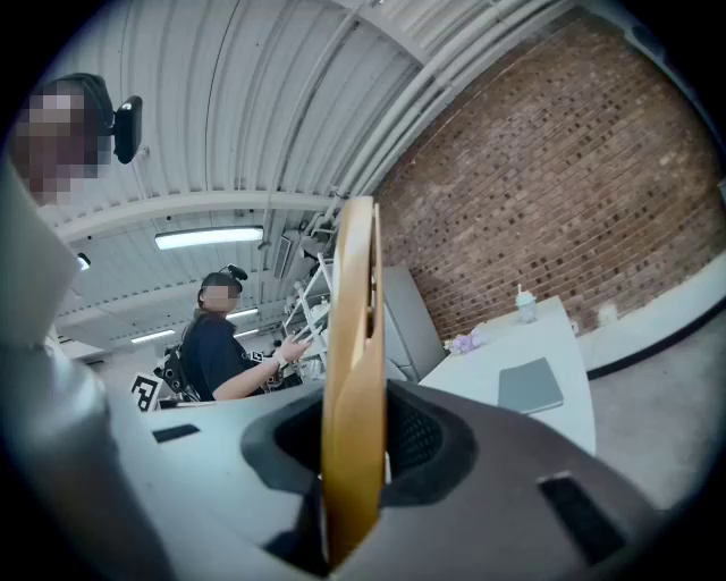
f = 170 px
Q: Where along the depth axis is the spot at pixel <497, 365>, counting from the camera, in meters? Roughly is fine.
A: Roughly 0.51 meters from the viewpoint.
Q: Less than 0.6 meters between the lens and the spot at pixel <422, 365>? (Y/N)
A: N.
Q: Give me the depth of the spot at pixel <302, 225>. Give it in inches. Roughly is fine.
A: Its depth is about 98 inches.
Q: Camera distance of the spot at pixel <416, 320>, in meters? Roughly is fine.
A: Estimated at 1.47 meters.
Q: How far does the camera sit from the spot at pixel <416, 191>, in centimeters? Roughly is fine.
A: Its depth is about 153 centimeters.
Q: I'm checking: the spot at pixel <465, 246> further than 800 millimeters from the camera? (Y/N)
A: Y.
